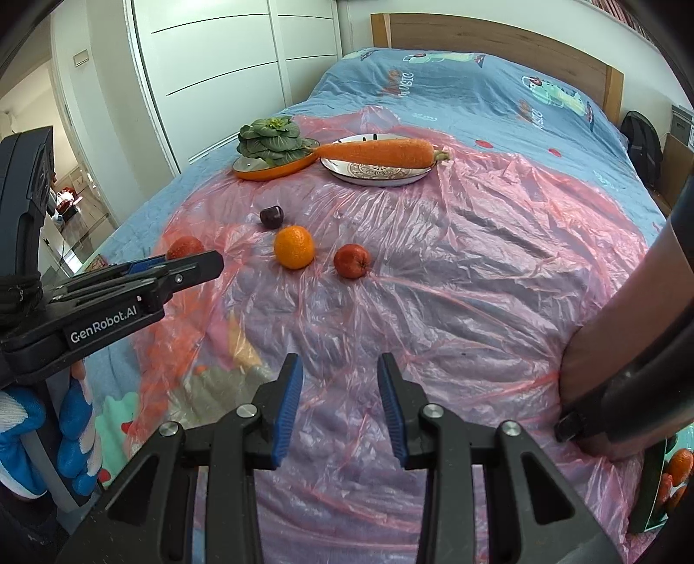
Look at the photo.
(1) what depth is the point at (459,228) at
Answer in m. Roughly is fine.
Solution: 0.26 m.
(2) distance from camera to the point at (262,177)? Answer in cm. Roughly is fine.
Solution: Depth: 41 cm.
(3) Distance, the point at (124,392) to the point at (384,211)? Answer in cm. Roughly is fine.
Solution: roughly 36 cm
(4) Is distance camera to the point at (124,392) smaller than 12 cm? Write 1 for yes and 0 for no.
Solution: 0
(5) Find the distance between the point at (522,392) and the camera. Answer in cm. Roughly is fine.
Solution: It's roughly 16 cm from the lens.
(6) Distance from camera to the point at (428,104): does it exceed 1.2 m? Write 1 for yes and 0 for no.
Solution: 0
